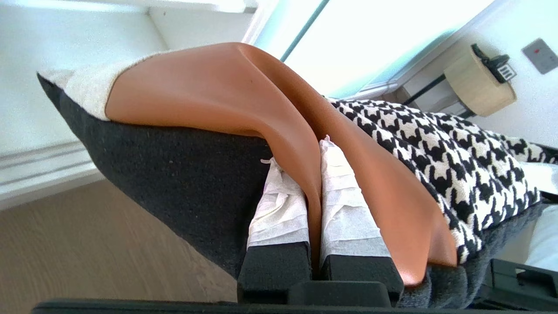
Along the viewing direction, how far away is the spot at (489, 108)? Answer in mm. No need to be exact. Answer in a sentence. The depth is 1499 millimeters.
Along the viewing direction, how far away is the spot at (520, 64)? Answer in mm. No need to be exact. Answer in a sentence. The depth is 1486 millimeters.
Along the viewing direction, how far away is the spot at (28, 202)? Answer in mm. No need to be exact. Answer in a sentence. The depth is 664 millimeters.
